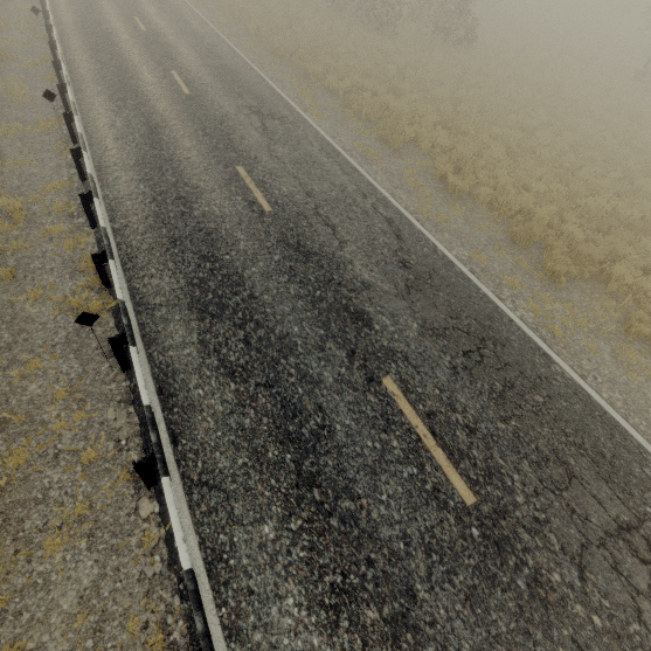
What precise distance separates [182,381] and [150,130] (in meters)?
8.84

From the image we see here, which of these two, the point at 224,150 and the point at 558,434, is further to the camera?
the point at 224,150

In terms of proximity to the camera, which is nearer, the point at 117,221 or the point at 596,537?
the point at 596,537

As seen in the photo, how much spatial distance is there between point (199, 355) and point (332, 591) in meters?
3.91

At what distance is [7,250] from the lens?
7.49 metres

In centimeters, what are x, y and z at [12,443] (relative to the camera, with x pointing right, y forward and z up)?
(-445, 529, -167)

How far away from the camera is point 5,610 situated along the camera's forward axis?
13.9 feet

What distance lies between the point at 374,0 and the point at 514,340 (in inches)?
959

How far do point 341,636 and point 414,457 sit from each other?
236cm

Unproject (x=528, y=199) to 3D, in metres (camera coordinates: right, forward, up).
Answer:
(6.30, 11.60, 3.94)

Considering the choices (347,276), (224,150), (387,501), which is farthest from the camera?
(224,150)

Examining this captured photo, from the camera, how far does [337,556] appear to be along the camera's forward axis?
485 centimetres

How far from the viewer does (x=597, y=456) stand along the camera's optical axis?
6.33 metres

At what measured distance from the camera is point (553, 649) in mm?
4574

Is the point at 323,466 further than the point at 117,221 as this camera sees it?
No

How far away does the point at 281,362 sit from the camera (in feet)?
21.3

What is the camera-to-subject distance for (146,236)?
8055 millimetres

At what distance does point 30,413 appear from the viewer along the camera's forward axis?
559 cm

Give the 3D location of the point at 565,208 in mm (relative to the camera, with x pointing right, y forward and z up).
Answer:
(7420, 11624, 3647)

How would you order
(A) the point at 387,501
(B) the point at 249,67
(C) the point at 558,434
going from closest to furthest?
(A) the point at 387,501, (C) the point at 558,434, (B) the point at 249,67

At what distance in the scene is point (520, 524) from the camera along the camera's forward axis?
5403 millimetres

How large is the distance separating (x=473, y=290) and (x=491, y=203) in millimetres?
4478

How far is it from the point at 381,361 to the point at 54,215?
8.04 m
